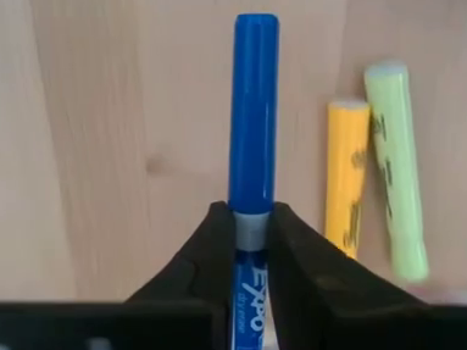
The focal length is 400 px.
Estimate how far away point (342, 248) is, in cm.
20.6
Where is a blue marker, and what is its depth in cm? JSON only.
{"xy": [255, 64], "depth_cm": 9.2}
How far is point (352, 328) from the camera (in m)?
0.050
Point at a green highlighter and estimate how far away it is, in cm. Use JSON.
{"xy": [388, 98], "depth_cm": 17.8}
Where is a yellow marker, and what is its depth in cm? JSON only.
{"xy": [348, 111], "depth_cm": 18.0}
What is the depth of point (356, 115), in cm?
18.0
